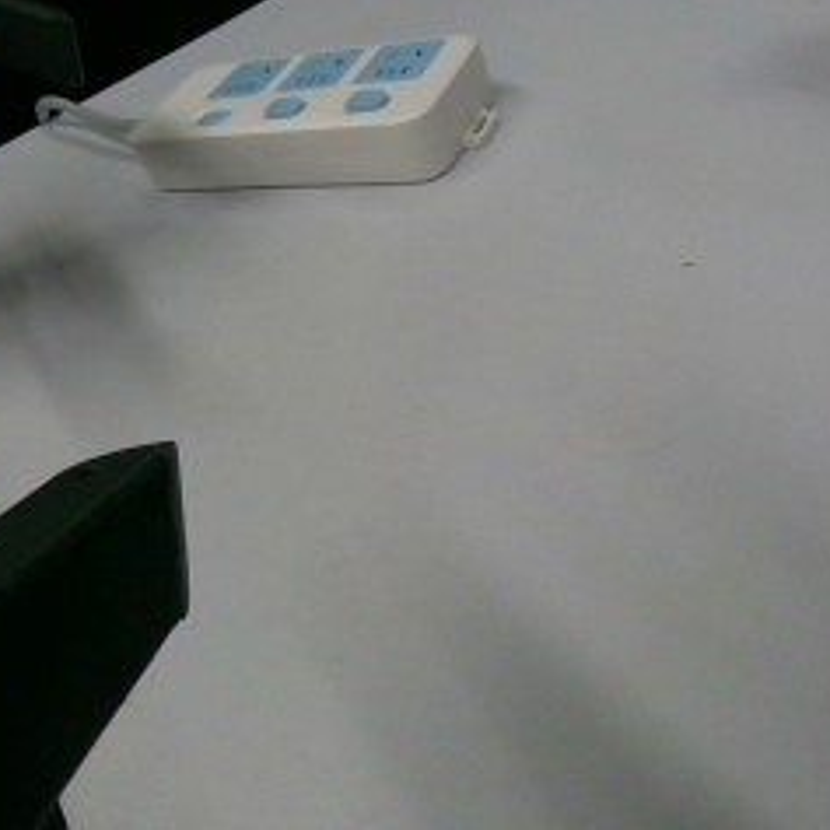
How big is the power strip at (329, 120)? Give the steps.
Actual size ≈ 16.9 cm
Edge pixels: (132, 145), (493, 100)
Apparent size = √((493 − 132)² + (145 − 100)²) = 364 px
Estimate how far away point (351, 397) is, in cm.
23.9
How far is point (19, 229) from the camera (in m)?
0.400
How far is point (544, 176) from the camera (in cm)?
28.6
